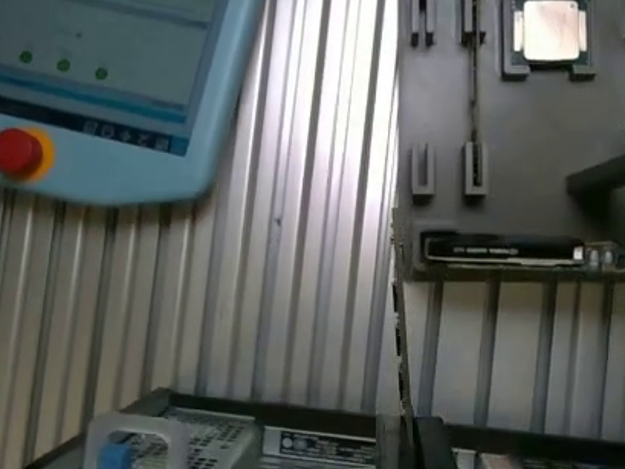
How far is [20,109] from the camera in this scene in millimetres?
426

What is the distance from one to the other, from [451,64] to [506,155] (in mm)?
75

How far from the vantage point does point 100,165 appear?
41.2 cm

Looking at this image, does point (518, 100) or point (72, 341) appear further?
point (72, 341)

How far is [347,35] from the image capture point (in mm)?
435

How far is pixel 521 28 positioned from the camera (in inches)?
15.69

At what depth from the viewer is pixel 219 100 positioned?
0.409 meters

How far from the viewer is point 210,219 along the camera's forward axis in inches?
17.51

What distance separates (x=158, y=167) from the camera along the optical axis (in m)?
0.408

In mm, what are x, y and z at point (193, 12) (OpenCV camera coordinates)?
(-82, -154, 418)

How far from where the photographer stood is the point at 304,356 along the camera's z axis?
1.419ft

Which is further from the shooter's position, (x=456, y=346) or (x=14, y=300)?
(x=14, y=300)

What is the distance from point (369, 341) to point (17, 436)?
0.857 ft

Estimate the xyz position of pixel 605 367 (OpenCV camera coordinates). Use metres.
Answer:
(0.203, 0.092, 0.404)

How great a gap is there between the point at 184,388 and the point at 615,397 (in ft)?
0.990

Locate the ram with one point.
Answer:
[401,355]

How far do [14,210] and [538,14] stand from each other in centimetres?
40.3
